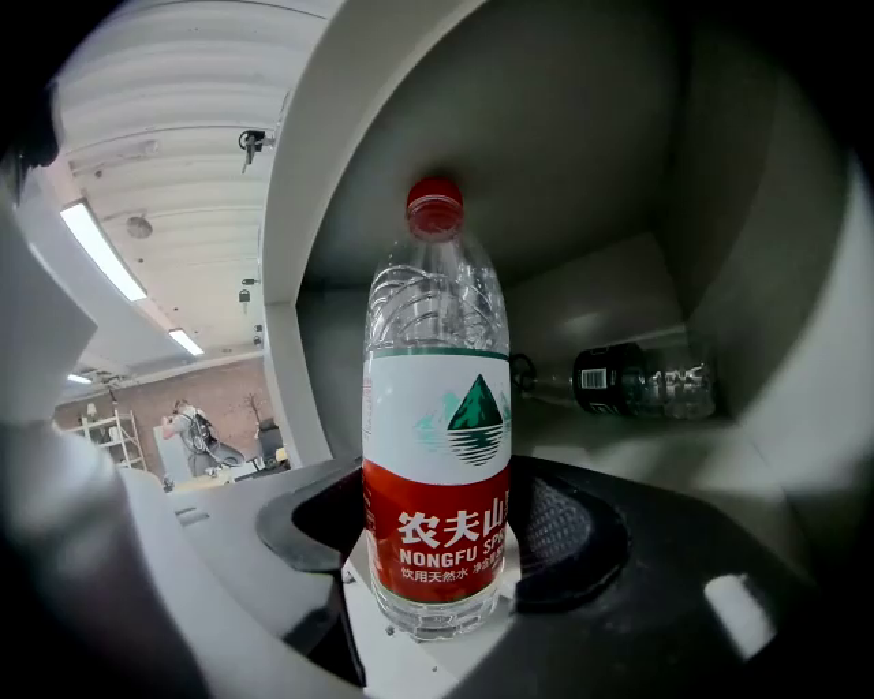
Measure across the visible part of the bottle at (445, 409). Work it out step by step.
Actual size ≈ 6.0 cm
Edge pixels: (362, 409), (510, 409)
Apparent size = 510 - 362 = 148 px
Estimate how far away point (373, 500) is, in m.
0.07
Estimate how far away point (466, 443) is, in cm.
6.8
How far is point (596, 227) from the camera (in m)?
0.19
